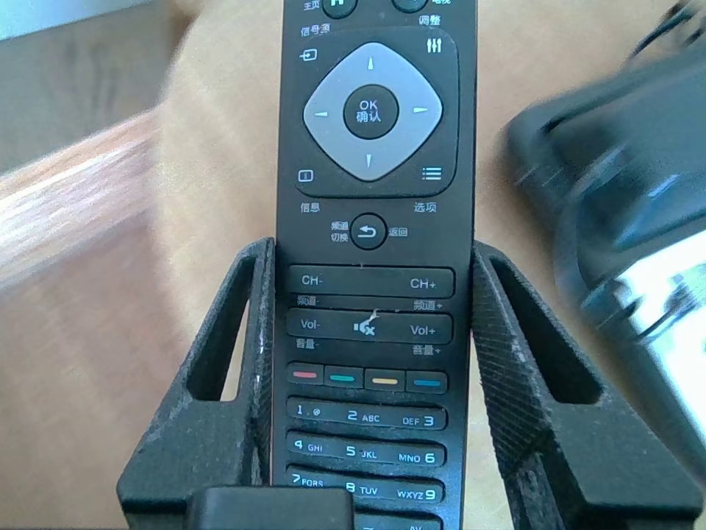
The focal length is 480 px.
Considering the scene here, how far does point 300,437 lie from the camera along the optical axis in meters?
0.11

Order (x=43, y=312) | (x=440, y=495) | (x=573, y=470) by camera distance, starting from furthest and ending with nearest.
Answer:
(x=43, y=312) → (x=440, y=495) → (x=573, y=470)

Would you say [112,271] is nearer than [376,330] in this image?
No

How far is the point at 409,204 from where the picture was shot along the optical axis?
10.9 cm

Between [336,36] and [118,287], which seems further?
[118,287]

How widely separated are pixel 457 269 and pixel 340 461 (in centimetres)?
5.2

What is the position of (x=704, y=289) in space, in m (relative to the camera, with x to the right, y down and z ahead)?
(0.122, 0.009, 0.171)

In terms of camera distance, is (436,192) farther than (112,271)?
No

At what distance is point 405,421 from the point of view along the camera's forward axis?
0.11 metres

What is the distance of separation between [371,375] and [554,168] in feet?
0.31

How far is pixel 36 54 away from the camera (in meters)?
0.83

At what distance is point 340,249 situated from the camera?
111 mm

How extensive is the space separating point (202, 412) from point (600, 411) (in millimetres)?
62

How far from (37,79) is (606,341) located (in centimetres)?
99.2

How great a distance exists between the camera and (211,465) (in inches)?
2.55

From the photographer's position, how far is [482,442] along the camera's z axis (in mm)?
166

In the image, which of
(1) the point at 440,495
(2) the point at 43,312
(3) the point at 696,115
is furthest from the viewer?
(2) the point at 43,312

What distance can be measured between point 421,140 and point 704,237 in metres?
0.13

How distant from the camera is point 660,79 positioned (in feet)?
0.51

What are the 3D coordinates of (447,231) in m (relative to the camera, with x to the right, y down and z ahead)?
(0.021, -0.007, 0.108)

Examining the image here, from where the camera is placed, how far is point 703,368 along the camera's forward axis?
6.44 inches

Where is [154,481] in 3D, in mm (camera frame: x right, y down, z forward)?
(-27, 30, 62)

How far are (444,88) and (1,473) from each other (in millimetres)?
270
